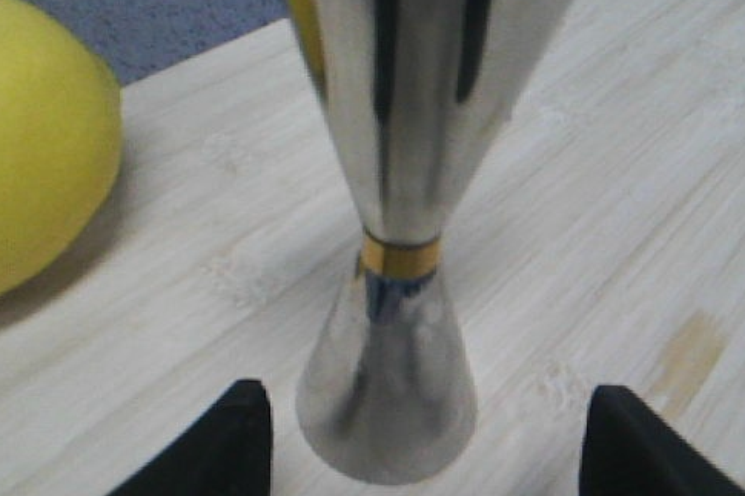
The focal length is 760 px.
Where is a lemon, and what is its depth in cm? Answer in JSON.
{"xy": [31, 126], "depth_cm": 15.7}
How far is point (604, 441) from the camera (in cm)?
10.5
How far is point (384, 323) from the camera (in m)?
0.142
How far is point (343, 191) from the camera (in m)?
0.224
